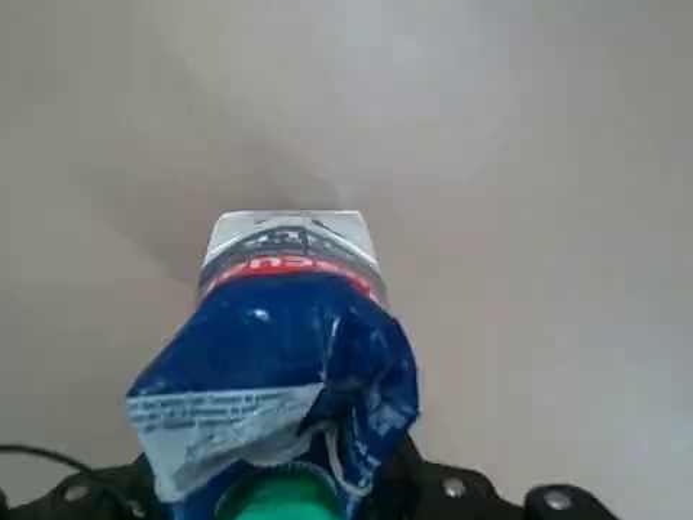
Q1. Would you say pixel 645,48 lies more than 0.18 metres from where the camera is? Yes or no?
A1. Yes.

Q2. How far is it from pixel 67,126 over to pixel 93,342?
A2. Approximately 12 centimetres.

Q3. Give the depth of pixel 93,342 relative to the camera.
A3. Approximately 32 centimetres.

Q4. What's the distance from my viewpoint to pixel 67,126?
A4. Approximately 29 centimetres.

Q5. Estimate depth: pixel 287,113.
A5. Approximately 30 centimetres.

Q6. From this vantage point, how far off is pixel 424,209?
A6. Approximately 31 centimetres.

